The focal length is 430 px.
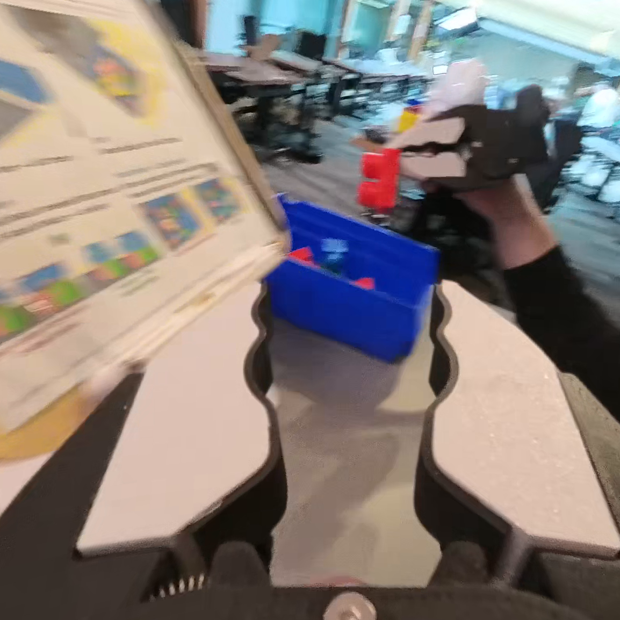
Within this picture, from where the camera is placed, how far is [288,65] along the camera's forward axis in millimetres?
4096

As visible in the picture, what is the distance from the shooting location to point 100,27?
33.2cm

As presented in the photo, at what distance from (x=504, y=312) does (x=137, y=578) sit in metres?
0.838

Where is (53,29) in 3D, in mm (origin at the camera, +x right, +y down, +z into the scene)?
(-157, -176, 296)

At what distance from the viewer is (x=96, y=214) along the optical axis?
272mm

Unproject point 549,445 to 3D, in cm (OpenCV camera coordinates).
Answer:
(4.2, 2.4, 7.0)

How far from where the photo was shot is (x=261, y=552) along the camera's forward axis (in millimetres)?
338

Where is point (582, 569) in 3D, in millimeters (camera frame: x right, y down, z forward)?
(37, 35, 53)

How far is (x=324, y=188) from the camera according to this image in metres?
3.723

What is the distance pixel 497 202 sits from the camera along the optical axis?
504 mm

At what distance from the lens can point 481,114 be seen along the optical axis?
449 millimetres

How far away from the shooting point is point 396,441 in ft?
1.523

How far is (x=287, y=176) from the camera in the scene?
146.99 inches

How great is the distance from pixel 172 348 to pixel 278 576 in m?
0.301

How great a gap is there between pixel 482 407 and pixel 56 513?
2.83 inches
